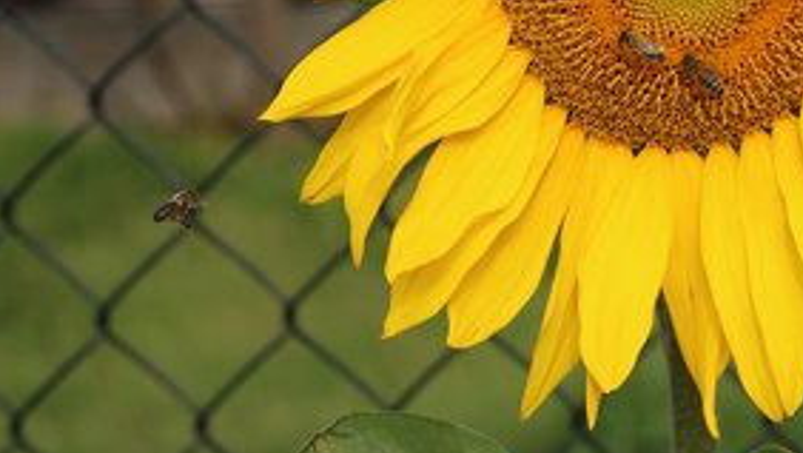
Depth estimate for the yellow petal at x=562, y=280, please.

68.6 cm.

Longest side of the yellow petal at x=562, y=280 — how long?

6.3 cm.

